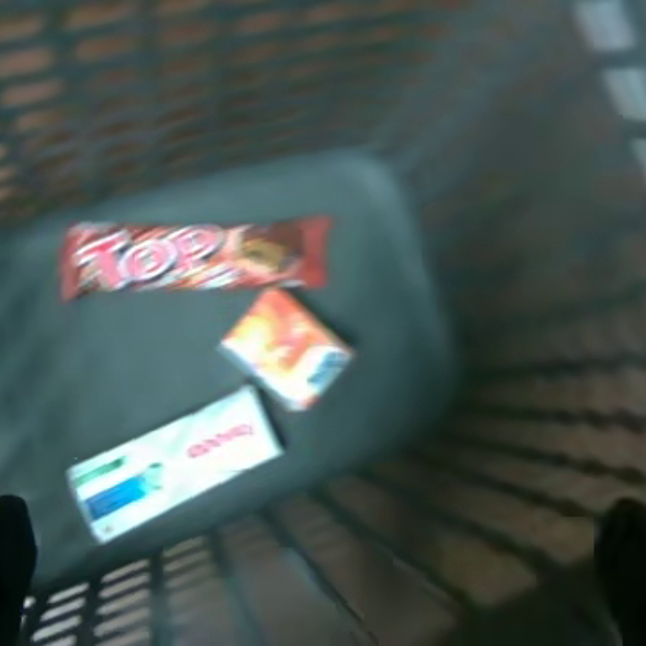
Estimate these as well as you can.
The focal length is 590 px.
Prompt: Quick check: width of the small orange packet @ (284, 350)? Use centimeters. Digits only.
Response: 7.6

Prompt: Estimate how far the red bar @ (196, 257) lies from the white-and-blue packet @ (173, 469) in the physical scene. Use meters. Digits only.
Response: 0.141

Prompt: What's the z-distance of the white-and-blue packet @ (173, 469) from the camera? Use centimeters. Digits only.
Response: 37.2

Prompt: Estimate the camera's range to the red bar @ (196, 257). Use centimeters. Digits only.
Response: 39.7

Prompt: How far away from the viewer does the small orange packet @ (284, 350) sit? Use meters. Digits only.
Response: 0.394

